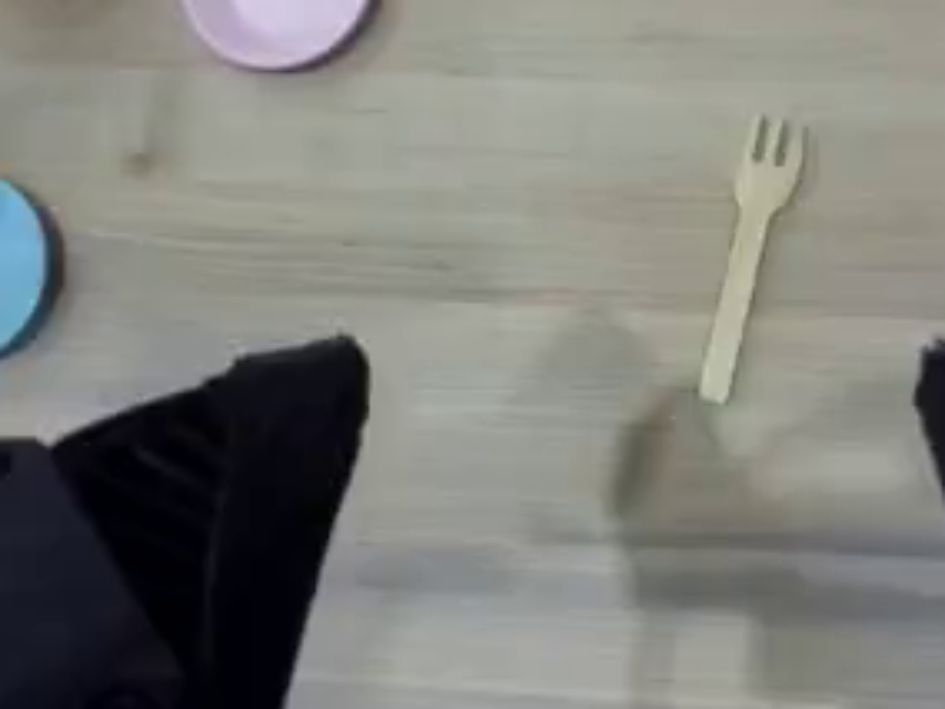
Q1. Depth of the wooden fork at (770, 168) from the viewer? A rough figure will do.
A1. Around 46 cm.

